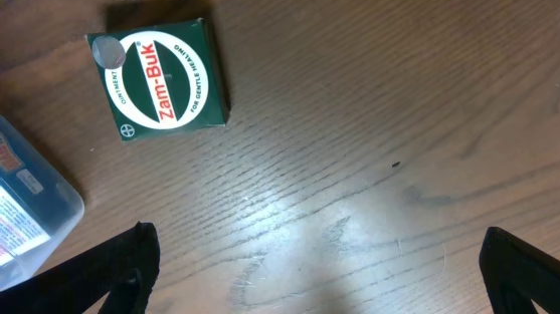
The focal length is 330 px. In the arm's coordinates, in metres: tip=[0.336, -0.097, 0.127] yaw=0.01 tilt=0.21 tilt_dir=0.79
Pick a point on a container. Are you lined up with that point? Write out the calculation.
Container: at (41, 202)
Where the gripper would land: (290, 126)
Error right in the image ≈ -0.156 m
Error up in the image ≈ -0.039 m
Image right, in the arm's axes = (cos(yaw), sin(yaw)) = (cos(0.01), sin(0.01)) = (1.000, 0.010)
Image up, in the arm's axes = (-sin(yaw), cos(yaw)) = (-0.010, 1.000)
Move = error right * image right + error up * image up = -0.156 * (1.000, 0.010) + (-0.039) * (-0.010, 1.000) = (-0.156, -0.041) m
Goal = tip + move = (0.336, -0.097) + (-0.156, -0.041) = (0.180, -0.138) m
Length of the move = sqrt((-0.156)^2 + (-0.041)^2) = 0.161 m
Lined up (within 0.02 m)? 0.161 >= 0.02, so no
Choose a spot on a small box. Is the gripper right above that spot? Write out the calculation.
Small box: at (157, 62)
Where the gripper would land: (290, 126)
Error right in the image ≈ -0.074 m
Error up in the image ≈ 0.047 m
Image right, in the arm's axes = (cos(yaw), sin(yaw)) = (cos(0.01), sin(0.01)) = (1.000, 0.010)
Image up, in the arm's axes = (-sin(yaw), cos(yaw)) = (-0.010, 1.000)
Move = error right * image right + error up * image up = -0.074 * (1.000, 0.010) + 0.047 * (-0.010, 1.000) = (-0.074, 0.046) m
Goal = tip + move = (0.336, -0.097) + (-0.074, 0.046) = (0.262, -0.051) m
Length of the move = sqrt((-0.074)^2 + 0.046^2) = 0.087 m
Lined up (within 0.02 m)? 0.087 >= 0.02, so no
